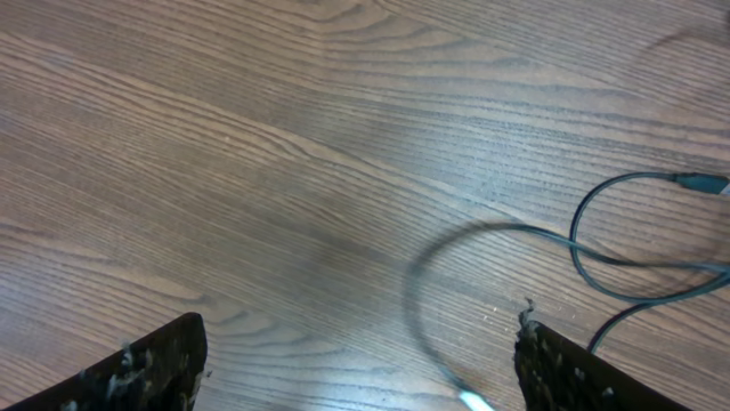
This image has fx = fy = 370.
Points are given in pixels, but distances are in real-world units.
point-to-point distance the spot at pixel 227,107–the spot at pixel 229,59	42mm
estimated depth of the spot at pixel 558,360	76mm
depth to the spot at pixel 454,184	312mm
distance camera to the spot at pixel 229,59	322mm
the spot at pixel 168,344/the spot at pixel 459,172 farther from lens	the spot at pixel 459,172
